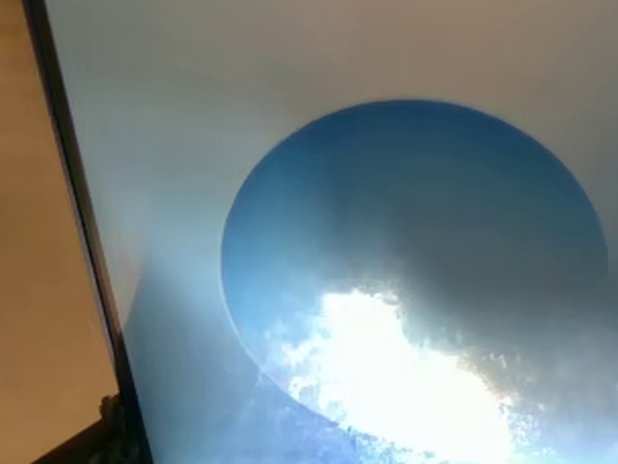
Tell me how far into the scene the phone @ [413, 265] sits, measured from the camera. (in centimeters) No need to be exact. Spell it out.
Seven centimetres.
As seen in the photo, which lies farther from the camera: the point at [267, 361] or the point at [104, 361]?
The point at [104, 361].
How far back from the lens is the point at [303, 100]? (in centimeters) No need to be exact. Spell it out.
Seven centimetres.
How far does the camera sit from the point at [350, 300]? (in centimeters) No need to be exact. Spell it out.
Eight centimetres.
